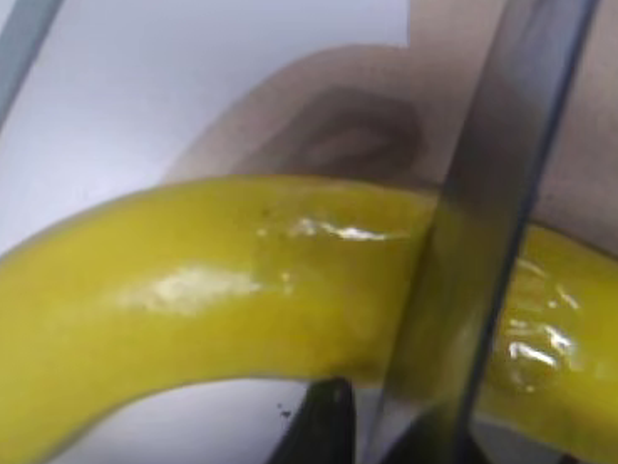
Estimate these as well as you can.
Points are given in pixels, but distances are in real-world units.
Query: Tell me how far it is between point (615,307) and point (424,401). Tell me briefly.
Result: Approximately 4.5 cm.
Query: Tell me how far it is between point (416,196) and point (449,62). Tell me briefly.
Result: Approximately 3.8 cm.
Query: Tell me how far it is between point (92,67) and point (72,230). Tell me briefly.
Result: Approximately 4.3 cm.
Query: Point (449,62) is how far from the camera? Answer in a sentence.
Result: Point (449,62) sits about 16.3 cm away.
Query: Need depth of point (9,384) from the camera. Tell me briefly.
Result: Depth: 13.7 cm.
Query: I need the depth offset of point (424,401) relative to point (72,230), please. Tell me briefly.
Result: Estimated -3.5 cm.
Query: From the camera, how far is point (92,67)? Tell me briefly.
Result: 16.6 cm.
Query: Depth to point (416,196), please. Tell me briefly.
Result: Roughly 14.0 cm.
